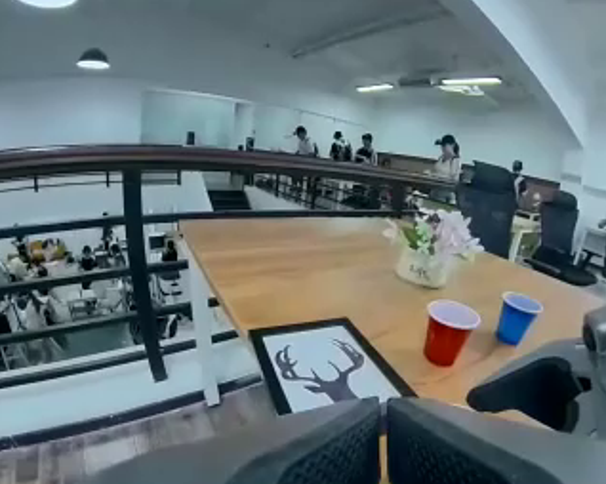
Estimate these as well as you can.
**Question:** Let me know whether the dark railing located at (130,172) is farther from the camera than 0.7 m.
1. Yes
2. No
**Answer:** 1

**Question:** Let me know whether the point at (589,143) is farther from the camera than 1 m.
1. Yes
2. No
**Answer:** 1

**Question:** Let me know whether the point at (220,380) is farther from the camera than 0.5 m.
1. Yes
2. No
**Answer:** 1

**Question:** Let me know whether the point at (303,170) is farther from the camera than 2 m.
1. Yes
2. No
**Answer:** 2

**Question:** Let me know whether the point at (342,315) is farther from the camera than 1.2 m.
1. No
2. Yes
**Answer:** 1

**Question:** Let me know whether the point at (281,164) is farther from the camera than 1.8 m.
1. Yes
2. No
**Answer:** 2

